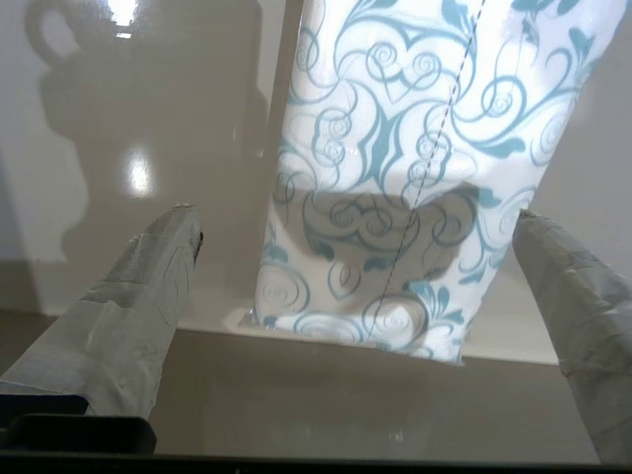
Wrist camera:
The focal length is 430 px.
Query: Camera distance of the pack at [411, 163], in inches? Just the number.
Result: 5.7
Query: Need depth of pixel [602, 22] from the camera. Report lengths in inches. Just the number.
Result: 5.0
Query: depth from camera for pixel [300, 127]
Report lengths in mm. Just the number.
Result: 147
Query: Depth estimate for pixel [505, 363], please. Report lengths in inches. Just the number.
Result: 9.2
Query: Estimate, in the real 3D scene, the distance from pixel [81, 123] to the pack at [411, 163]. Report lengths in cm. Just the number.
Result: 14.4
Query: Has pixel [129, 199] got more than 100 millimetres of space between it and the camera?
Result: Yes
